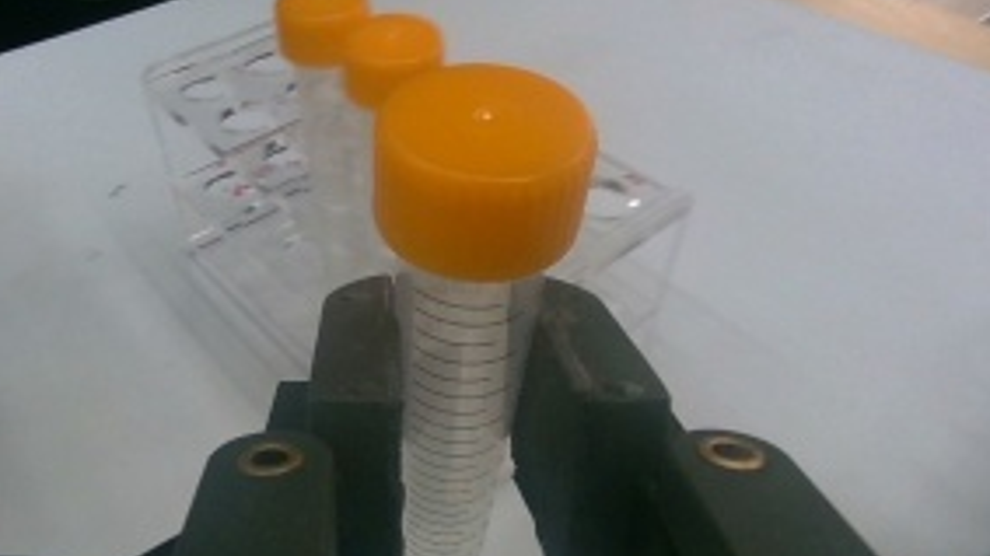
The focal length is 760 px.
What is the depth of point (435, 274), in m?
0.068
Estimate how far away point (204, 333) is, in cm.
26.6
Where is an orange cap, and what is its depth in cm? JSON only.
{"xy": [484, 176], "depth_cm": 5.9}
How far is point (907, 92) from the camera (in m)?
0.359
